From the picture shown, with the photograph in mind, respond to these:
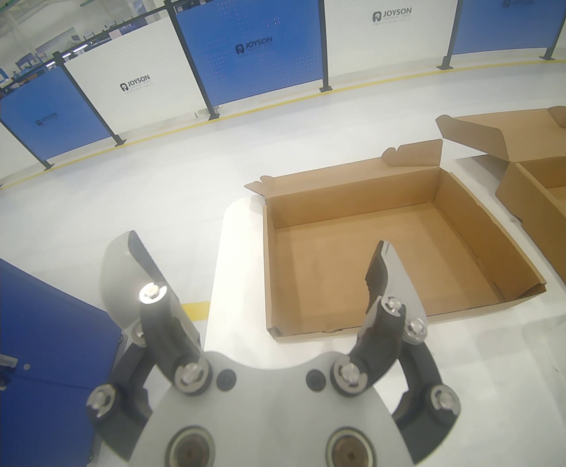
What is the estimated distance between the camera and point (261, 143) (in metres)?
2.17

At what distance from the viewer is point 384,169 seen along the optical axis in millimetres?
413

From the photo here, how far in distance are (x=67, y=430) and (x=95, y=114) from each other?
3.55 meters

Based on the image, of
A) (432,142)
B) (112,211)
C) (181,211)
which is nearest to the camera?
(432,142)

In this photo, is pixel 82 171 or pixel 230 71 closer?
pixel 230 71

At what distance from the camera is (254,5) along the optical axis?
1988 millimetres

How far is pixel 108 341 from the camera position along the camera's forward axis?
1002mm

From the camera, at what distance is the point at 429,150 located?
0.38 meters

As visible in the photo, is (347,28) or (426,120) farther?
(347,28)

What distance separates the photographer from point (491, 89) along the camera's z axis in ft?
6.62

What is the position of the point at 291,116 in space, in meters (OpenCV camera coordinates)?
(0.201, -1.352, 2.437)

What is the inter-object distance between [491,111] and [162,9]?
11.087ft

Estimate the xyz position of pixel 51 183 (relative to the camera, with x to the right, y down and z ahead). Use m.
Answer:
(-3.141, -0.705, 2.778)

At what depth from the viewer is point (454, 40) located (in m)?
2.22

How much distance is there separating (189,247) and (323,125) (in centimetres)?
176.4

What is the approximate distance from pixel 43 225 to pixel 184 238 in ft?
6.04

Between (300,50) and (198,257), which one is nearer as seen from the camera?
(198,257)

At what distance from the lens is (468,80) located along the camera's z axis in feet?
7.34

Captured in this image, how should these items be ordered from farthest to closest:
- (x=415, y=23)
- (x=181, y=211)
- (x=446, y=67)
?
(x=446, y=67) → (x=415, y=23) → (x=181, y=211)

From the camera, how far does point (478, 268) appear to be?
0.950 feet

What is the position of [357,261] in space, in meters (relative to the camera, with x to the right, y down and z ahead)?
(0.134, 0.045, 0.339)

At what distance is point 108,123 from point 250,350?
3877 millimetres

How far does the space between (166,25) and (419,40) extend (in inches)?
112.92
